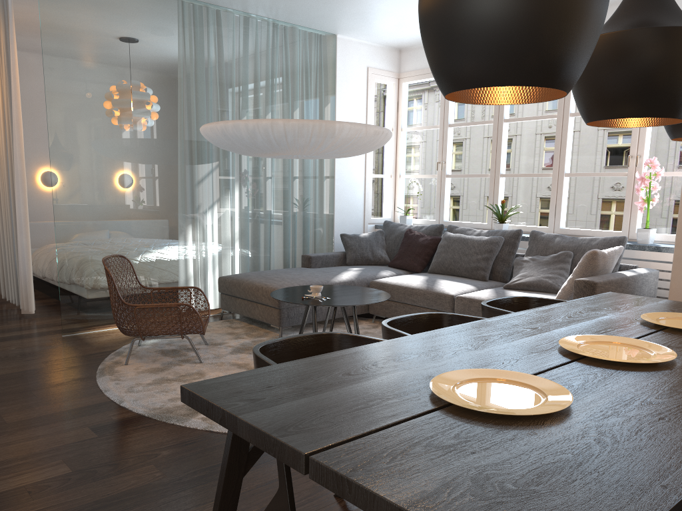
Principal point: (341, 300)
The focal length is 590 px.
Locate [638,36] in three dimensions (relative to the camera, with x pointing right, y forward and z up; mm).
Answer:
(807, 1599, 714)

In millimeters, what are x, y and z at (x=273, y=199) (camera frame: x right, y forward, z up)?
(-676, 5889, 1006)

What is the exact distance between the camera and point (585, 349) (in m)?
1.98

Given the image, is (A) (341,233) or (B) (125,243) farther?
(A) (341,233)

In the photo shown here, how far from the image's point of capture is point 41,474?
2.47 meters

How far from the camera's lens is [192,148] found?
5240mm

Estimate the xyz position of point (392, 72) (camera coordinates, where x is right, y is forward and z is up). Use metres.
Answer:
(0.59, 6.69, 2.59)

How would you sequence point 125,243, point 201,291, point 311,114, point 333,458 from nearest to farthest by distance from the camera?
point 333,458 < point 201,291 < point 125,243 < point 311,114

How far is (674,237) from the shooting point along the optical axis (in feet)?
15.6

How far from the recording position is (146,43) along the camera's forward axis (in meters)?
4.84

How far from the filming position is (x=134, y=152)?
4913 millimetres

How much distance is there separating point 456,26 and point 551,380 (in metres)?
0.97

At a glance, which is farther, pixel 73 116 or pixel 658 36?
pixel 73 116

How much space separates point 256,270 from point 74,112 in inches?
84.0

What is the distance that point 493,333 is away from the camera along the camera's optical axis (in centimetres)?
219

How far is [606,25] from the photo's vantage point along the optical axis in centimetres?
173

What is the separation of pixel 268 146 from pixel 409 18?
7.92ft

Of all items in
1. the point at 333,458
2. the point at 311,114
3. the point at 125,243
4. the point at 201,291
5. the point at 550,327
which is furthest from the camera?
the point at 311,114

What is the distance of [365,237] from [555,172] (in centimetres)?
194

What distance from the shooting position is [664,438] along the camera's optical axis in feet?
4.16

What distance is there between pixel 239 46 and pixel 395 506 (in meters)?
5.26

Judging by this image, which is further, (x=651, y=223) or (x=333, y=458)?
(x=651, y=223)

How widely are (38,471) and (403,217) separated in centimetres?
488
